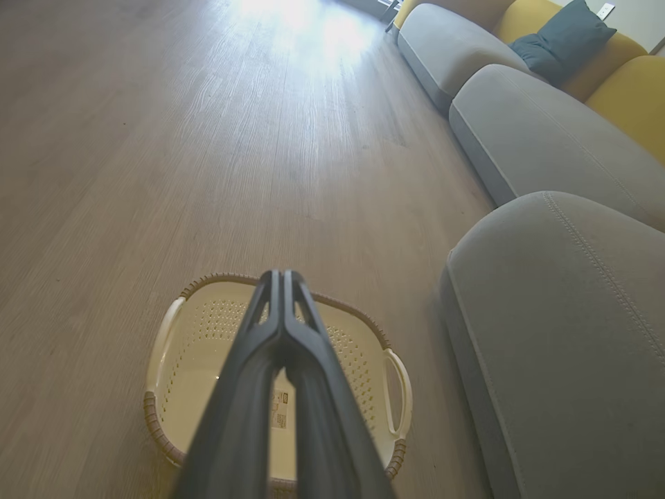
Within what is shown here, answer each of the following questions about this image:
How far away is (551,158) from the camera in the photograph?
3.564 ft

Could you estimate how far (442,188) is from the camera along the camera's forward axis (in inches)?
48.89

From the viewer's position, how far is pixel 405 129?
58.07 inches

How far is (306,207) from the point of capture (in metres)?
0.86

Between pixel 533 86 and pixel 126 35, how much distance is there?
151.9 centimetres

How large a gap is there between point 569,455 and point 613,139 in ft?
3.64

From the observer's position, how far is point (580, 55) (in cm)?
160.3

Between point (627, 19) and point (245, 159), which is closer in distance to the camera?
point (245, 159)

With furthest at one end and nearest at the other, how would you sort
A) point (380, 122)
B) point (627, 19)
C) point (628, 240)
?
point (627, 19) → point (380, 122) → point (628, 240)

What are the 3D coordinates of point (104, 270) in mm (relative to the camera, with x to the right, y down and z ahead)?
(-382, 36, 527)

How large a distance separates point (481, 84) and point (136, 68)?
4.391ft

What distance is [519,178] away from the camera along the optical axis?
116.5 centimetres

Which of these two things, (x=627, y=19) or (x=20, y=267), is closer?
(x=20, y=267)

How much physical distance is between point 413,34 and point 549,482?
7.894 ft

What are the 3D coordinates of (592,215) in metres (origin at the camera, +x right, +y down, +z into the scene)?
(0.415, -0.054, 0.581)

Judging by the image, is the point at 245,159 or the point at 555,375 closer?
the point at 555,375

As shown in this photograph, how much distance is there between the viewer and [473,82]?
1.52 meters

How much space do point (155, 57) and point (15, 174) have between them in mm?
703

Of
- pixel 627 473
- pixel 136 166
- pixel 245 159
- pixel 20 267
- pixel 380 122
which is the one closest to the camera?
pixel 627 473

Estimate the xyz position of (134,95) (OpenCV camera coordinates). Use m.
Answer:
(-0.552, -0.431, 0.870)

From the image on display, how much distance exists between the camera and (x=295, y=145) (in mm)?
1035

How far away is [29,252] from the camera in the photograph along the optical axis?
490 mm

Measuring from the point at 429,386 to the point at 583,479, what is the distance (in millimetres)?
278
